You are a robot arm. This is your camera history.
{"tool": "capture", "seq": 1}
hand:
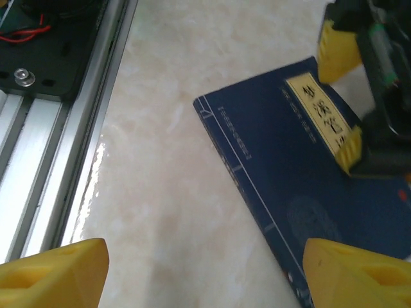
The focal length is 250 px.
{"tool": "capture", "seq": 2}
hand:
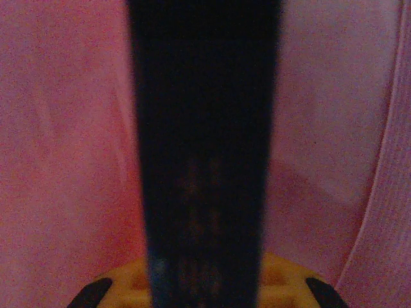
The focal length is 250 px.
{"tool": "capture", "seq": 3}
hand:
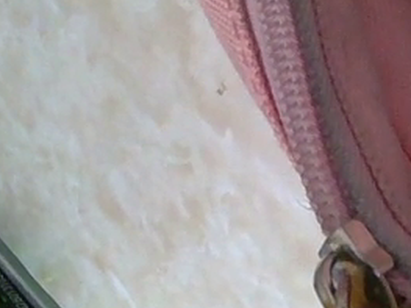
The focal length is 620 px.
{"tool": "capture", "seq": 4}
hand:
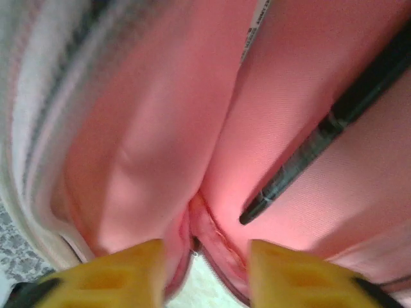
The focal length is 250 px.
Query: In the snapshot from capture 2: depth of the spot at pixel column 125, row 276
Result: 2.5 inches
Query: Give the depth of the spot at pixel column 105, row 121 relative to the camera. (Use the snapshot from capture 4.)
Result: 3.0 inches
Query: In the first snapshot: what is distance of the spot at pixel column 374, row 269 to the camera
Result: 2.8 inches
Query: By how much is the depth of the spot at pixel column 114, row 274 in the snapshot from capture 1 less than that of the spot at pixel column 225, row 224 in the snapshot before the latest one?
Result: 4.0 inches
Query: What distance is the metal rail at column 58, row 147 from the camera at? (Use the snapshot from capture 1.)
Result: 7.4 inches
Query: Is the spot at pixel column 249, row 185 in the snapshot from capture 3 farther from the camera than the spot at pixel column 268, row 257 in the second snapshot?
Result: yep
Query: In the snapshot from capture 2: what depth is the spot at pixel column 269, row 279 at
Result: 2.8 inches
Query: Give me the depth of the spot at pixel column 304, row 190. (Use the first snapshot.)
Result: 7.8 inches
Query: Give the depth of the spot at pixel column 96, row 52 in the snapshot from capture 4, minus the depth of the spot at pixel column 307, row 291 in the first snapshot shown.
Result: -4.4 inches
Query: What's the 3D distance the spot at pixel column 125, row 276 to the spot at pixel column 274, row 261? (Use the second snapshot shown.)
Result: 1.6 inches
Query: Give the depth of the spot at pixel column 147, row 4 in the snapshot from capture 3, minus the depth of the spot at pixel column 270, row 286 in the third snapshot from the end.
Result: 8.2 inches
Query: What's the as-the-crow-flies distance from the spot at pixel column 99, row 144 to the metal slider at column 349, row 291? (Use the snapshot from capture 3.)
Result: 10.2 inches
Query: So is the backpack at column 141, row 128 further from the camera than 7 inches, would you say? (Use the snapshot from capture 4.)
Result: nope
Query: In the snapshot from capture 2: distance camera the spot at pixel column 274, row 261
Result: 2.8 inches
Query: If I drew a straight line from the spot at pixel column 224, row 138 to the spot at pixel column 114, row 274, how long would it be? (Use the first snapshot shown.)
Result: 4.9 inches
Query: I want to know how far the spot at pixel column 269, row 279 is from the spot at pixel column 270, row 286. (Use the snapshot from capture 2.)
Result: 0.3 inches
